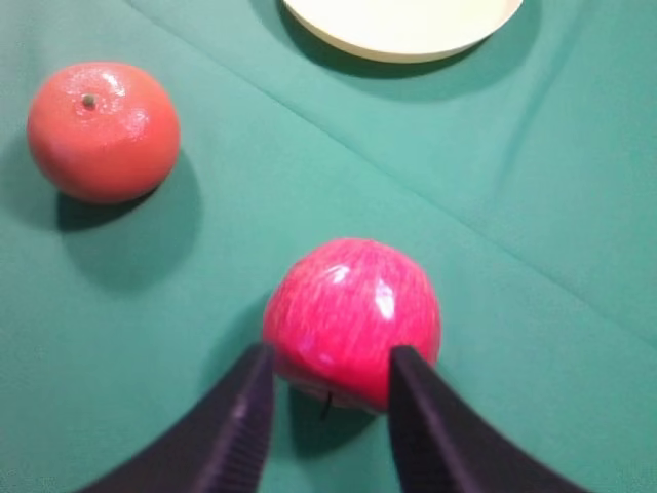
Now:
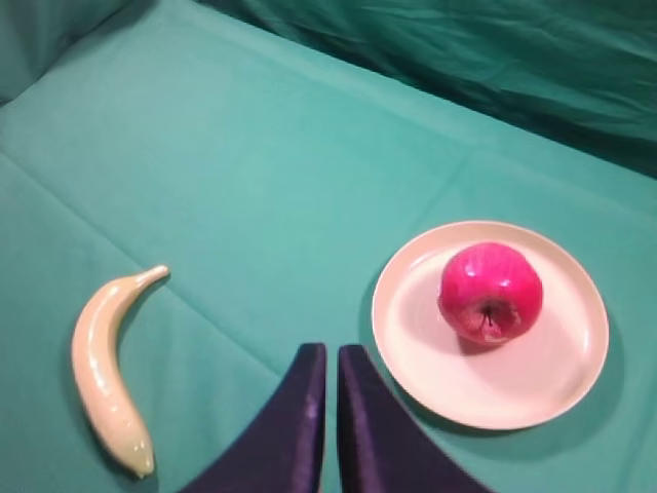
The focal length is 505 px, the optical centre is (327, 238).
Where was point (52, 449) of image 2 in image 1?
out of view
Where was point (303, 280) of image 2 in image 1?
out of view
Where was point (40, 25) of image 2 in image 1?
out of view
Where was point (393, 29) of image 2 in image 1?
out of view
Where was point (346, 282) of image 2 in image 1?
out of view
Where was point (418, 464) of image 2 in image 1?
on the gripper
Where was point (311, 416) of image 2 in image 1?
on the gripper
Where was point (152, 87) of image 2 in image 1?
out of view
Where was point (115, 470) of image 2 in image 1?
out of view
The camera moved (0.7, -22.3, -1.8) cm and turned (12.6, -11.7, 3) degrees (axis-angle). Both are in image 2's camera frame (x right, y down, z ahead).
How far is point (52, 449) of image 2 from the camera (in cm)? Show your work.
Match in image 1: out of view, so can't triangulate
Depth ≈ 42.1 cm
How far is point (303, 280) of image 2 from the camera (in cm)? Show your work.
Match in image 1: out of view, so can't triangulate
Depth ≈ 48.5 cm
